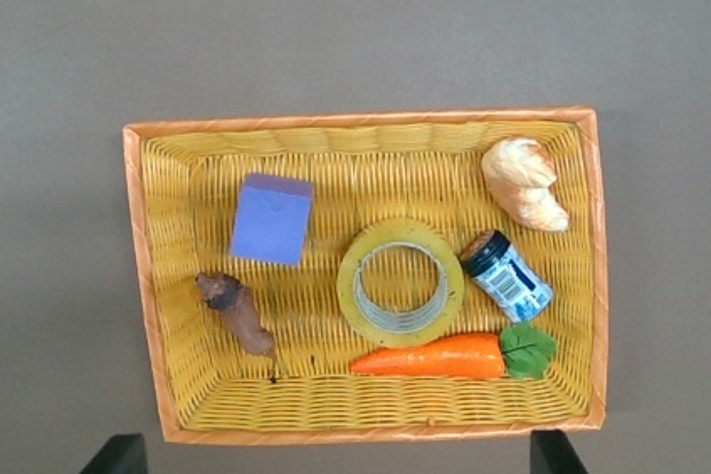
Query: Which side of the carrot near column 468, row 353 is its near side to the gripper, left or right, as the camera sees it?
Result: Left
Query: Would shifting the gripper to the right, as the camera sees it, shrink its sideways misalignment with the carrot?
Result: Yes
